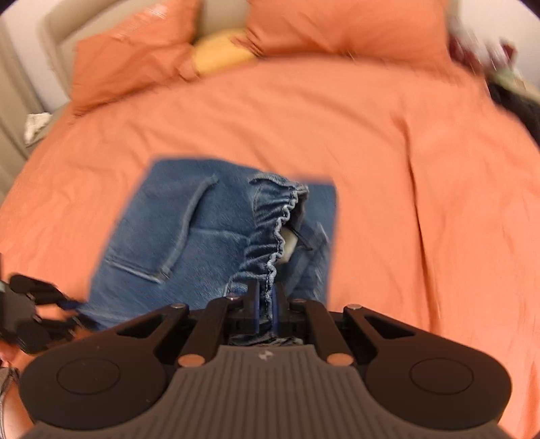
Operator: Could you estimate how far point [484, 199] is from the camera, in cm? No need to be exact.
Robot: 28 centimetres
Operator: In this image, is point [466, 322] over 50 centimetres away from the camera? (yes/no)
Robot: no
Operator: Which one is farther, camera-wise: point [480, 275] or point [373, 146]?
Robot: point [373, 146]
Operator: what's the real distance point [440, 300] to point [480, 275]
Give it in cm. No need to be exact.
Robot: 8 centimetres
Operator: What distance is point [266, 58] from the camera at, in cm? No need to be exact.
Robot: 61 centimetres
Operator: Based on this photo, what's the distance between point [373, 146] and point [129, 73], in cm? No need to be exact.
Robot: 77 centimetres
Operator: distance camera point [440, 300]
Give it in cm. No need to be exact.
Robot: 23 centimetres
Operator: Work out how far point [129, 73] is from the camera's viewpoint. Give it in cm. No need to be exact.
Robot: 60 centimetres
